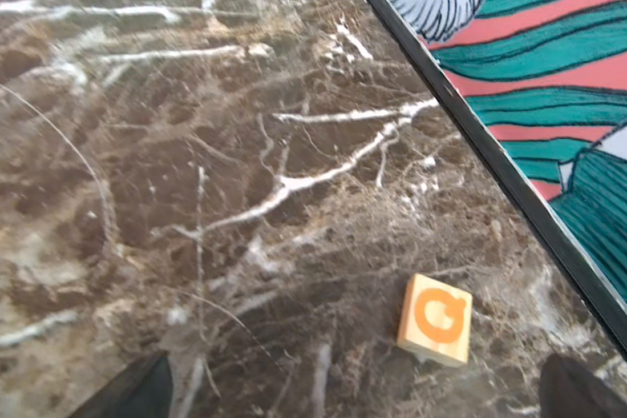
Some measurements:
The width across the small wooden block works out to 3 centimetres.
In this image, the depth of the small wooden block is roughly 18 centimetres.
